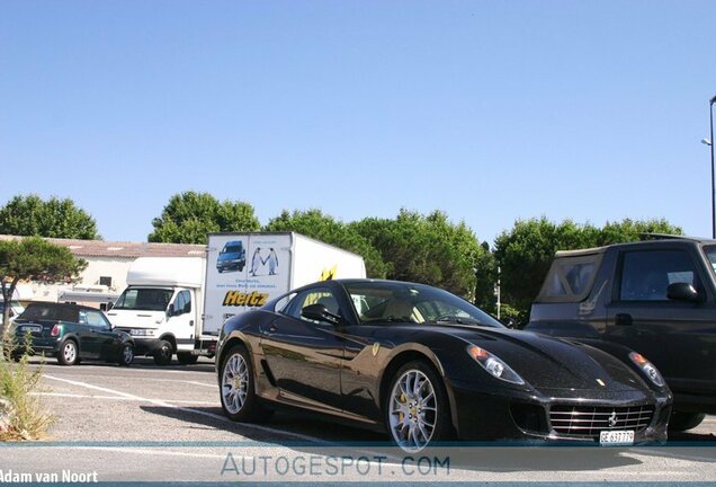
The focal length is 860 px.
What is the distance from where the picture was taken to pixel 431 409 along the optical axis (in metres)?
5.89

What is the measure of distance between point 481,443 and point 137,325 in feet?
59.0

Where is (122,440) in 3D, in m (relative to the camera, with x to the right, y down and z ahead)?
(-1.82, 1.52, 6.62)

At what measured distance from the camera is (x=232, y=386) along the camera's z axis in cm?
809

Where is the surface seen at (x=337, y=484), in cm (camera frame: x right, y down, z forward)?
(-12, 143, 509)

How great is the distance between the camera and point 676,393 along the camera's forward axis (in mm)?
7262

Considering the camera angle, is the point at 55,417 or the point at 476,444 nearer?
the point at 476,444

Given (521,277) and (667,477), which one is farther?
(521,277)

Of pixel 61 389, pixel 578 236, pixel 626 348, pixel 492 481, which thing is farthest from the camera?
pixel 578 236

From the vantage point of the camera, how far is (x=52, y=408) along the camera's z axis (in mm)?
8547

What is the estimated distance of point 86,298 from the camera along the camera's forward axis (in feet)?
157

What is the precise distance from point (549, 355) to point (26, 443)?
3836mm

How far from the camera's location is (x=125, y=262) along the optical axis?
224 feet

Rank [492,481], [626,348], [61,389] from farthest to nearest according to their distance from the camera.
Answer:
[61,389], [626,348], [492,481]

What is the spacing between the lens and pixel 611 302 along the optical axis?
7.98 meters

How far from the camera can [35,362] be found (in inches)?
764

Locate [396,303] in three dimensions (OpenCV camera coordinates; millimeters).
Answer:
(326, 505, 7191)

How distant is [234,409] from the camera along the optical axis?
7.96 m

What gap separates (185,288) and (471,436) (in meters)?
18.1

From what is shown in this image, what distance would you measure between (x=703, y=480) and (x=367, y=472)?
7.16 ft

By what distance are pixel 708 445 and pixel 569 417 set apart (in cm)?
259

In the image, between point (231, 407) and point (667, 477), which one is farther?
point (231, 407)

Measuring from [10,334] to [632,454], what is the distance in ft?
18.0
